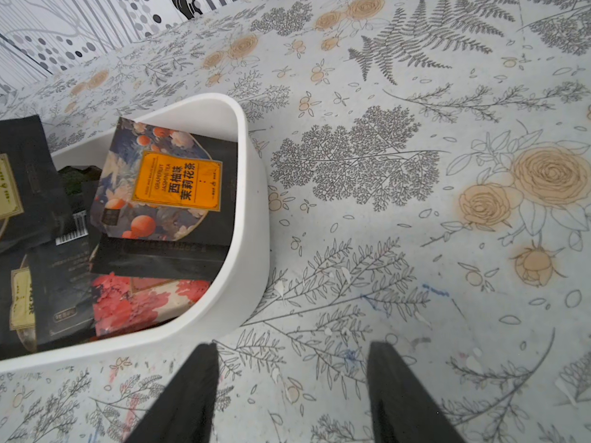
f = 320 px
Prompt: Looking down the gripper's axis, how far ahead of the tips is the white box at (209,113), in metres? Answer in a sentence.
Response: To be level with the white box at (209,113), the gripper must still advance 0.179 m.

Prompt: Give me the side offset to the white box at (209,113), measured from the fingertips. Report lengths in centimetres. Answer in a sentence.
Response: Lining my fingers up with the white box at (209,113) takes a sideways move of 6.6 cm left.

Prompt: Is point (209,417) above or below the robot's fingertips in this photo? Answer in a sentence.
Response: In the photo, point (209,417) is below the robot's fingertips.

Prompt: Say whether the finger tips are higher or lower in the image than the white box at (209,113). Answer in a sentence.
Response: The finger tips are lower in the image.

